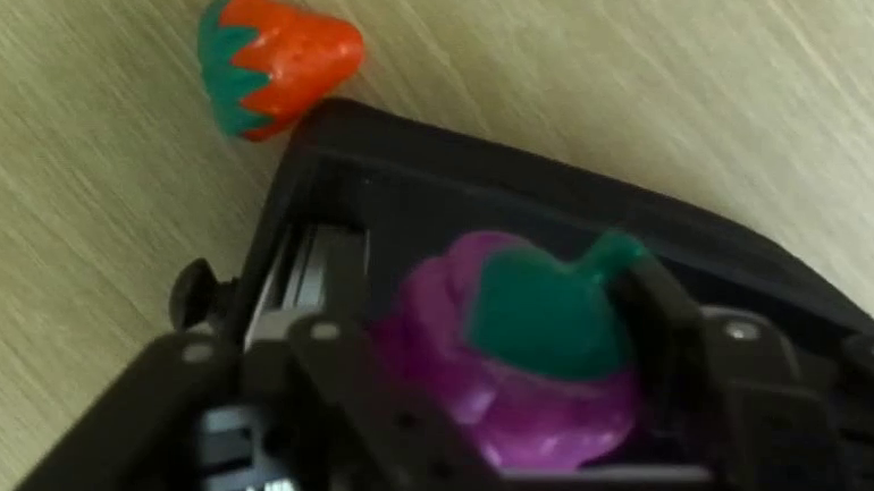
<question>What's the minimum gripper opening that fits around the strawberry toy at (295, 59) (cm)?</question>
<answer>4.1 centimetres</answer>
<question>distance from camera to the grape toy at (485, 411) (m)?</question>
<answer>0.132 metres</answer>
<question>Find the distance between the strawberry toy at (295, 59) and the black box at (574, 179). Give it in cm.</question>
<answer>9.6 centimetres</answer>
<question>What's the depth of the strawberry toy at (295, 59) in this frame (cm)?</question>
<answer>23.7 centimetres</answer>
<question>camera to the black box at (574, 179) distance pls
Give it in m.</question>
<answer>0.261 metres</answer>
